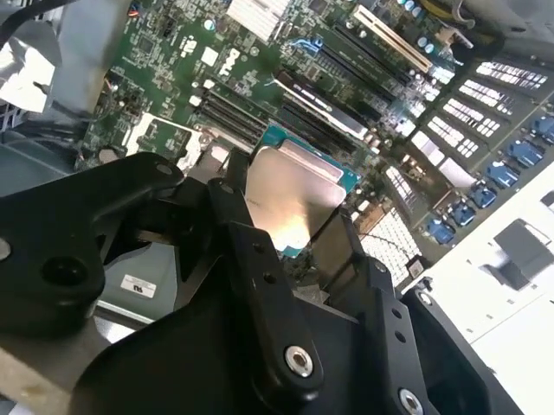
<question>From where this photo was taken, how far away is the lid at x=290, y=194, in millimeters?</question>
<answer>The lid at x=290, y=194 sits about 137 millimeters away.</answer>
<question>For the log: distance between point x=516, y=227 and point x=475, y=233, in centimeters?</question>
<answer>I'd say 14.8 centimeters.</answer>
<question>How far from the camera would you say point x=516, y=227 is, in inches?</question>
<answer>Point x=516, y=227 sits about 13.7 inches away.</answer>
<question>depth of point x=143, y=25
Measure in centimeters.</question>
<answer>Roughly 30.3 centimeters.</answer>
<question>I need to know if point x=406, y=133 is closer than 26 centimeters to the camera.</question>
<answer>No</answer>
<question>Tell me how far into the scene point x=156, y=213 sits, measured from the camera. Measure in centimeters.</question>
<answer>Point x=156, y=213 sits about 9.9 centimeters away.</answer>
